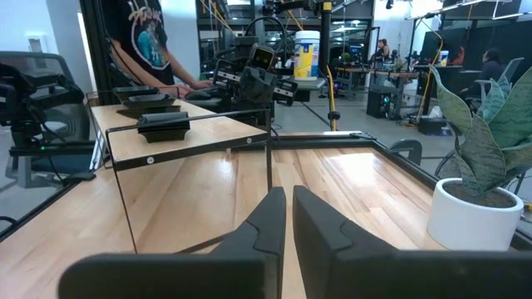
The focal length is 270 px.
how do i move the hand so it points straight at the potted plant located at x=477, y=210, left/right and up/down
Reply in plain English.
Needs 0.254m to the right and 0.129m down to point at the potted plant located at x=477, y=210.
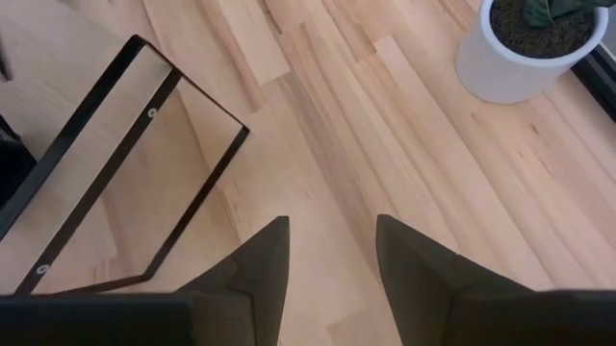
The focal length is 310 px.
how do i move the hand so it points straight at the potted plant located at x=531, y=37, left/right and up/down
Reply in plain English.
Needs 0.179m to the right and 0.074m up to point at the potted plant located at x=531, y=37.
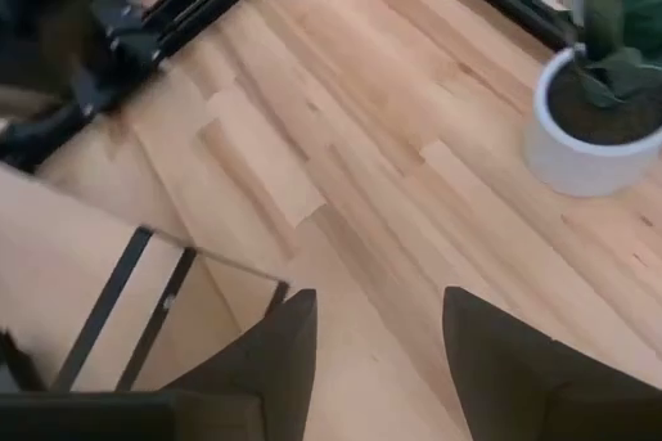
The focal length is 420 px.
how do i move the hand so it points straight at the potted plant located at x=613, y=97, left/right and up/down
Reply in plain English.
Needs 0.160m to the right and 0.046m up to point at the potted plant located at x=613, y=97.
